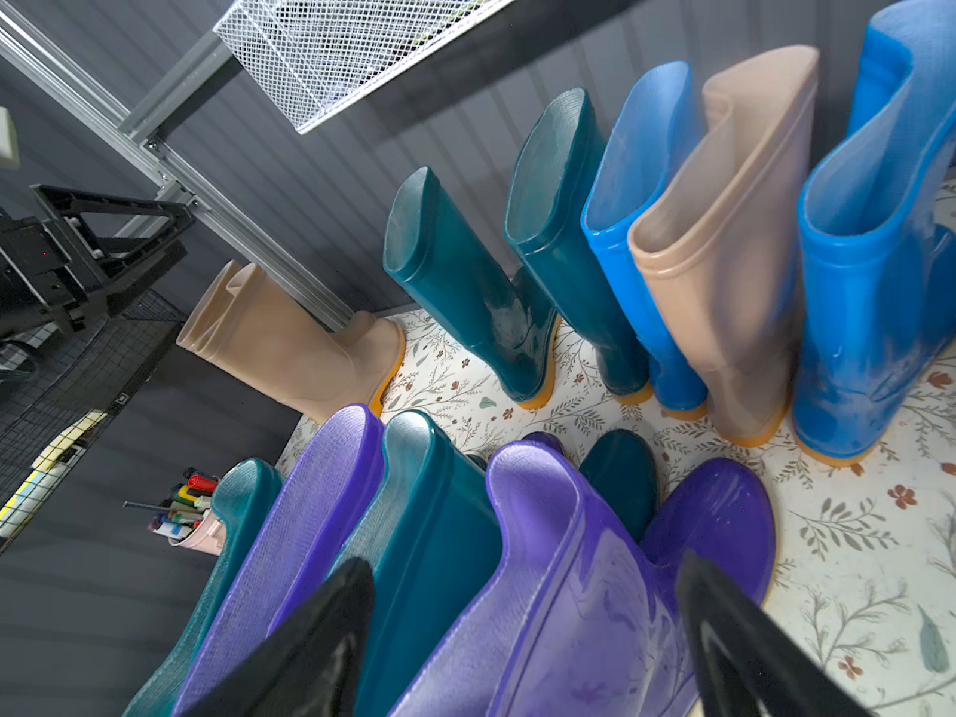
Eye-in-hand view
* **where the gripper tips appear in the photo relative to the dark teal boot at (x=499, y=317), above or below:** below
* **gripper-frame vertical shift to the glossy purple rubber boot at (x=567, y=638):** down by 0.06 m
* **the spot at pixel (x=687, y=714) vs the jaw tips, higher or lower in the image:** lower
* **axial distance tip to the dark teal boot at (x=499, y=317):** 0.36 m
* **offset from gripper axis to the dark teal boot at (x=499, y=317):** left by 0.04 m and down by 0.08 m
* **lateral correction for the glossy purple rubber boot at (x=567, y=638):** right
